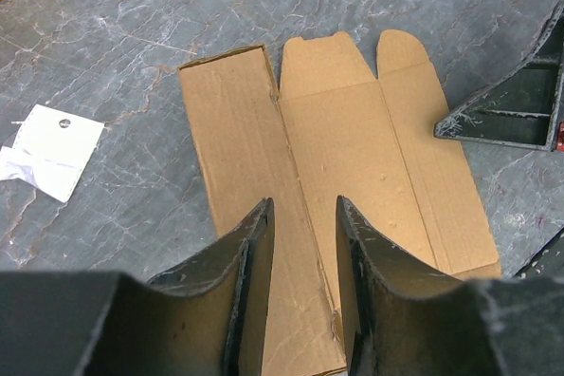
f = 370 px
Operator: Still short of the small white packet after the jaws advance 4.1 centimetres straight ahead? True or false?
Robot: true
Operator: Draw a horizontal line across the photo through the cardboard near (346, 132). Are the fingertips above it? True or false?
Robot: False.
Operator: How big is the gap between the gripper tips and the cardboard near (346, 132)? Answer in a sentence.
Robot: The distance from the fingertips to the cardboard is 16.9 centimetres.
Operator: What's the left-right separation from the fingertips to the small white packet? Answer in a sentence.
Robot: The left/right displacement of the small white packet relative to the tool tip is 18.4 centimetres to the left.
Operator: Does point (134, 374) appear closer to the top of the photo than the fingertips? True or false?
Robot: False.
